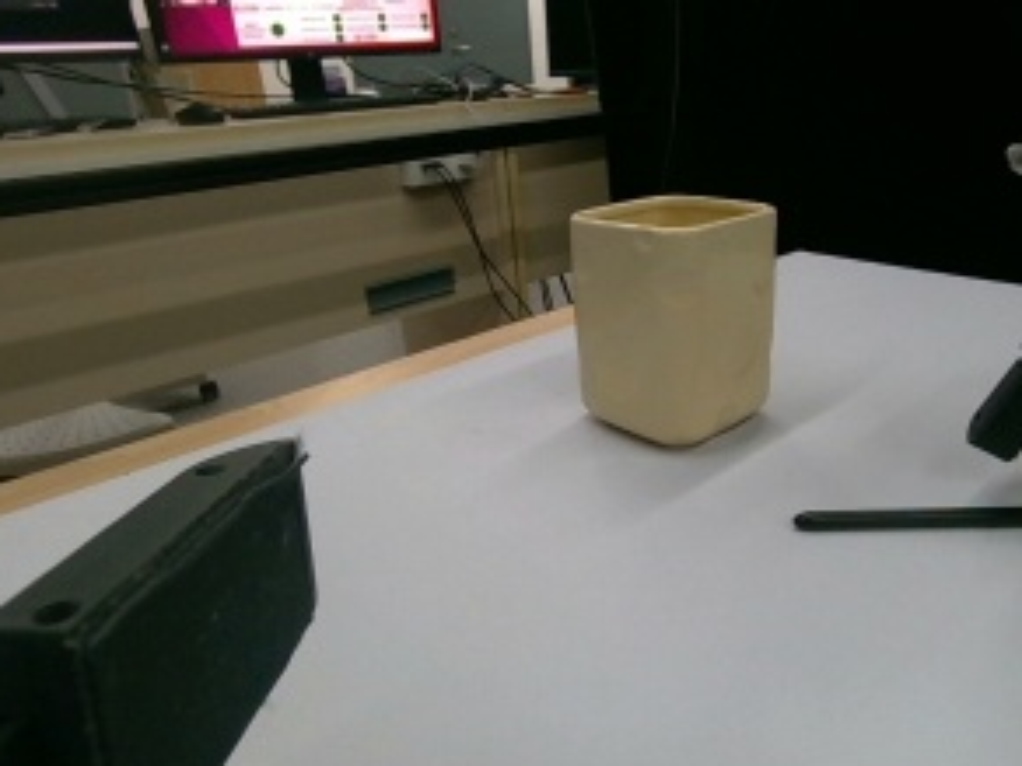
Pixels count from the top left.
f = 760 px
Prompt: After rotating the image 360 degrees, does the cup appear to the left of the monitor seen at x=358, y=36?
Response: No

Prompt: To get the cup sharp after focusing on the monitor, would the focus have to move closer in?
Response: Yes

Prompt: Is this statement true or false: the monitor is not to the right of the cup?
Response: True

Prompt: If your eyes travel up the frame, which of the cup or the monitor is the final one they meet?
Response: The monitor

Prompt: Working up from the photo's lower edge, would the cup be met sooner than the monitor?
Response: Yes

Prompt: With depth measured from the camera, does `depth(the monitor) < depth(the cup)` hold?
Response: No

